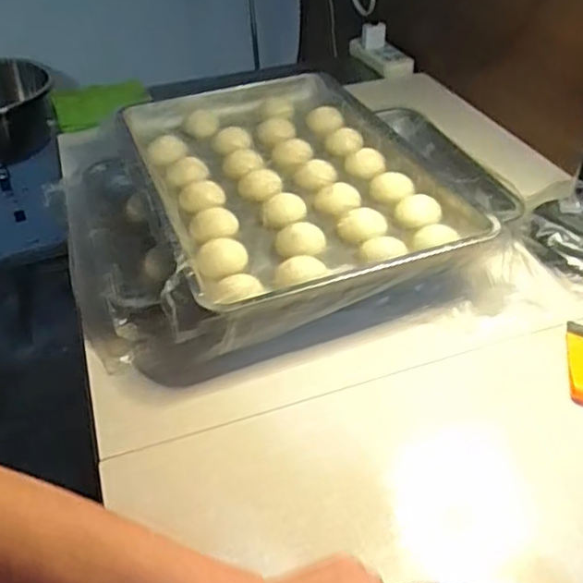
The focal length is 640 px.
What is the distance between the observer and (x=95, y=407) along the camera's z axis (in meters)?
0.72

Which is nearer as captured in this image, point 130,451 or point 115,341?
point 130,451

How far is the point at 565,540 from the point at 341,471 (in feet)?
0.70

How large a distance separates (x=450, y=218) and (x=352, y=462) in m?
0.39

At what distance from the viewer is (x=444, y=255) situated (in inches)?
30.80

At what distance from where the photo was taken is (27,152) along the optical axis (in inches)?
66.11

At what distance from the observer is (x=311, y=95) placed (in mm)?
1198

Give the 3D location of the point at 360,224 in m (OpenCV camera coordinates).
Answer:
(0.092, -0.089, 0.852)

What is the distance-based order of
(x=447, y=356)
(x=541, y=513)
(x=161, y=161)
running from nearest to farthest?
(x=541, y=513) < (x=447, y=356) < (x=161, y=161)

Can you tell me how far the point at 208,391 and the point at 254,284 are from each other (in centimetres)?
13.3

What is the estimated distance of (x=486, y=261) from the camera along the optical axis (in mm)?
832

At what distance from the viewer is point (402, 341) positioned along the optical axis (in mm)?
787

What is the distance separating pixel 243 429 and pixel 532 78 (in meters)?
0.95

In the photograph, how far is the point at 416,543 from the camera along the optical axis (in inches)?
23.36

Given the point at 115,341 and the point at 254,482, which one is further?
the point at 115,341

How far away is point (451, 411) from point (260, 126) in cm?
61.7

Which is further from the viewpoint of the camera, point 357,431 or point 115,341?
point 115,341

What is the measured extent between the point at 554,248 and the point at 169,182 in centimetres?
57.1

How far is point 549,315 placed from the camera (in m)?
0.81

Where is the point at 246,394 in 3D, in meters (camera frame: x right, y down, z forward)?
(-0.051, 0.116, 0.727)

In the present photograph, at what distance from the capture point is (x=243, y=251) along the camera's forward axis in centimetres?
82.9

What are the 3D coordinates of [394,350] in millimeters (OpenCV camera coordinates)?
(123, 71, 773)

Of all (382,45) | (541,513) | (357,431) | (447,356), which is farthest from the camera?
(382,45)
